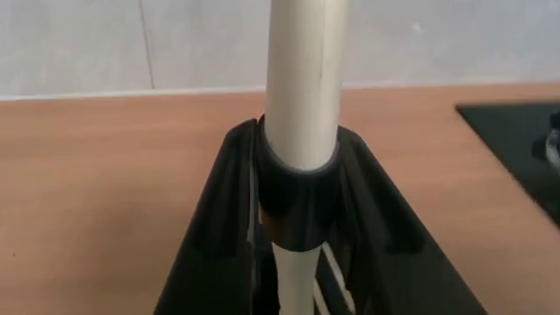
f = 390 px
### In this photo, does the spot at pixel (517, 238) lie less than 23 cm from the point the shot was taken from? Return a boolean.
false

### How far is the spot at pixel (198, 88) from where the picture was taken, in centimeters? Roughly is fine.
Approximately 69 cm.

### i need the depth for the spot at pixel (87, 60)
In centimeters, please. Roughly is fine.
Roughly 63 cm.

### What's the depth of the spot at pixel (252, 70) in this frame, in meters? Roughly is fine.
About 0.68 m from the camera.

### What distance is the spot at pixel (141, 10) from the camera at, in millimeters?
588 mm.

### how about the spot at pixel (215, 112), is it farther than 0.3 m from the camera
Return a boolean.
true

